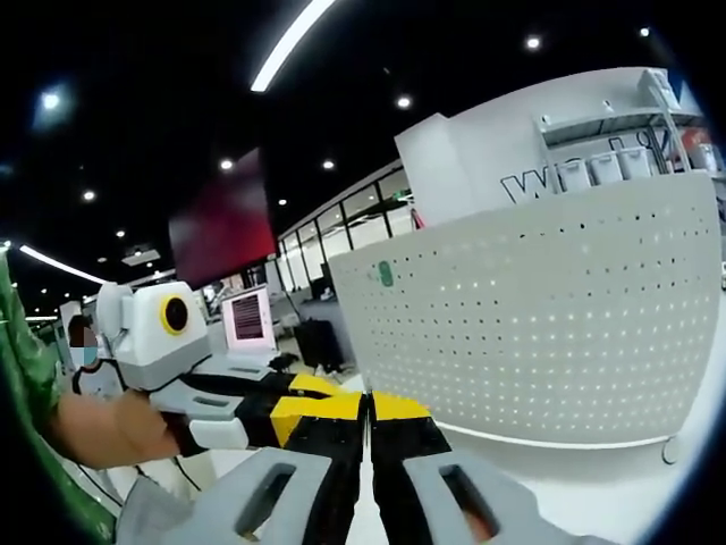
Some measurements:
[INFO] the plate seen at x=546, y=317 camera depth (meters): 0.230
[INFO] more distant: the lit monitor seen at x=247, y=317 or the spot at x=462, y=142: spot at x=462, y=142
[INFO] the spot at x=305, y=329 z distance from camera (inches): 102.1
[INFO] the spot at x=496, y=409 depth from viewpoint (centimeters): 30.3
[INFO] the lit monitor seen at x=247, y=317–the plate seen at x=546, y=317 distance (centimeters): 88.9
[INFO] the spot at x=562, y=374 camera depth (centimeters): 21.8
